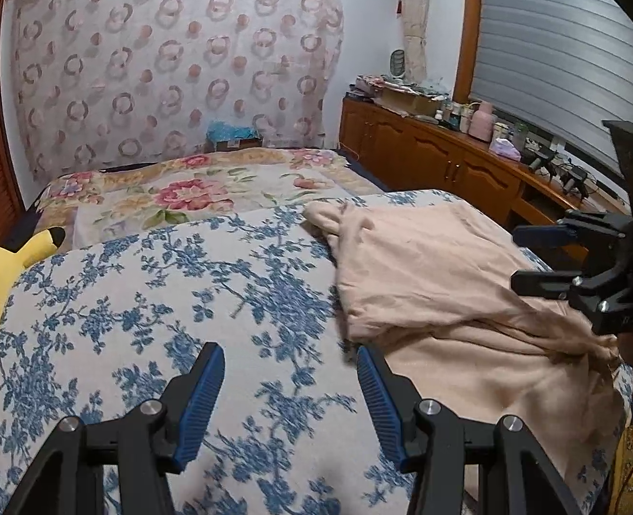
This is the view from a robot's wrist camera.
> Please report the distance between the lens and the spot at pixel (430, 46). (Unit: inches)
That's 64.0 in.
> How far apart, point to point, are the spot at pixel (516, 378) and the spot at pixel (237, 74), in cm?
Roughly 205.5 cm.
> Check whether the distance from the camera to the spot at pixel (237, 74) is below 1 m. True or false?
False
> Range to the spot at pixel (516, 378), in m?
Estimated at 0.192 m.
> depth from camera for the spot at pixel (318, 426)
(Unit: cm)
It's 16.1 cm away.
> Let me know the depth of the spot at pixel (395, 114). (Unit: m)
About 1.655 m from the camera.
